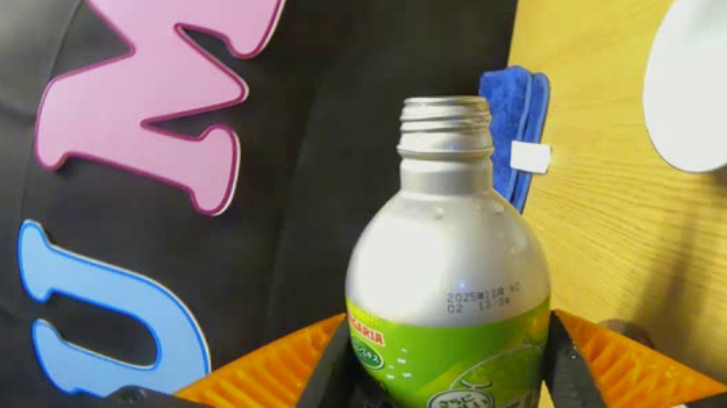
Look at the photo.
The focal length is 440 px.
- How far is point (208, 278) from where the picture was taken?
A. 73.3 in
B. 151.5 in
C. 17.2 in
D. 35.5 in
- C
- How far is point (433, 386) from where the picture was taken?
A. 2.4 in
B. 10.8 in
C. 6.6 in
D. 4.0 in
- D
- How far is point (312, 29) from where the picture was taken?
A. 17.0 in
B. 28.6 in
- A
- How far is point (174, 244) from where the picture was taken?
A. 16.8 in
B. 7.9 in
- A
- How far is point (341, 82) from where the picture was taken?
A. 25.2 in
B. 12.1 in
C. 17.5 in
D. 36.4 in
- C
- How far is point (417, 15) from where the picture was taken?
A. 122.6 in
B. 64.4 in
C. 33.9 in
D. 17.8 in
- D
